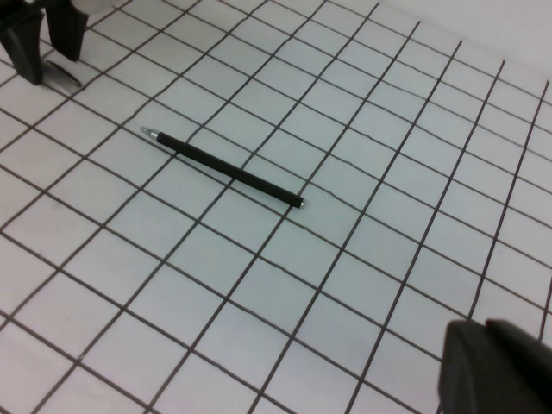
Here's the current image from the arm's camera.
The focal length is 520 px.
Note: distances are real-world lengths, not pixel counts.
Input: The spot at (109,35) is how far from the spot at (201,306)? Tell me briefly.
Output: Roughly 250 millimeters in a straight line.
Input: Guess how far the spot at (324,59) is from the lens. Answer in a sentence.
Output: It's 464 millimeters away.
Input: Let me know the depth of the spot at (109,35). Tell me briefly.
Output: Roughly 432 millimeters.
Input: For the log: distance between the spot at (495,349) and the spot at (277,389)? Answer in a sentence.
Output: My estimate is 213 millimeters.
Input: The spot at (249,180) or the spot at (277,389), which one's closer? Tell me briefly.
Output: Going with the spot at (277,389).
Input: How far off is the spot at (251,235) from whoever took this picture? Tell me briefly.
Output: Close to 350 millimeters.
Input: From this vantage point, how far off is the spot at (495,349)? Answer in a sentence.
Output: Its depth is about 100 millimeters.
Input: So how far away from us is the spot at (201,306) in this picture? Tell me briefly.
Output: 317 millimeters.
